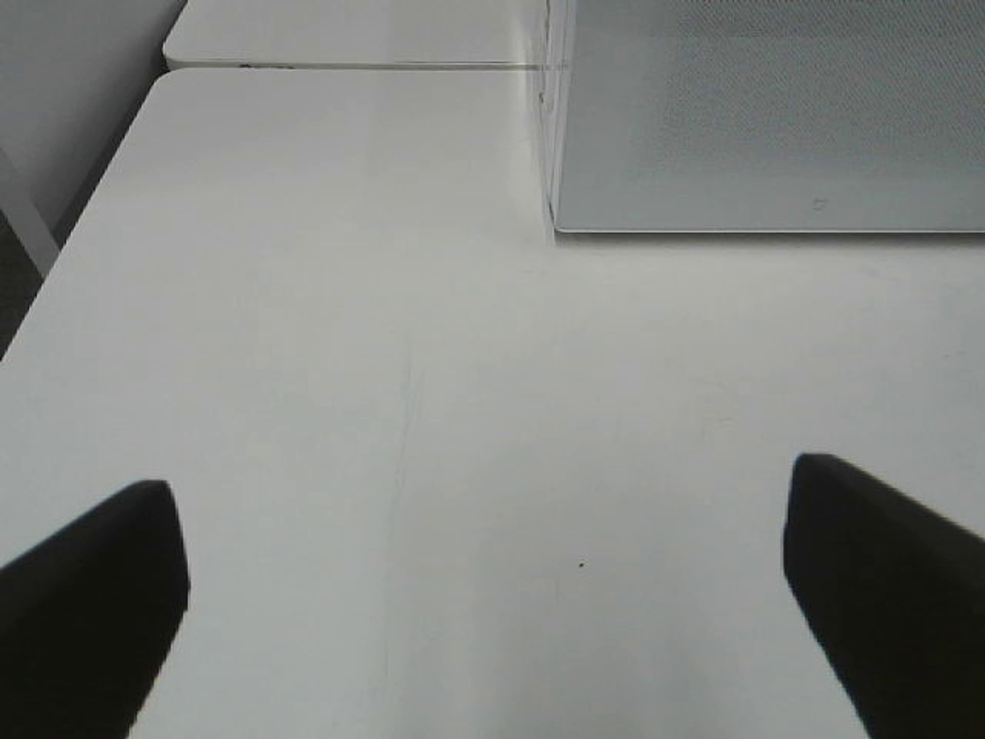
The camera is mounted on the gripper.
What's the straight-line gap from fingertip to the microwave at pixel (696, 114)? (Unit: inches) 15.0 inches
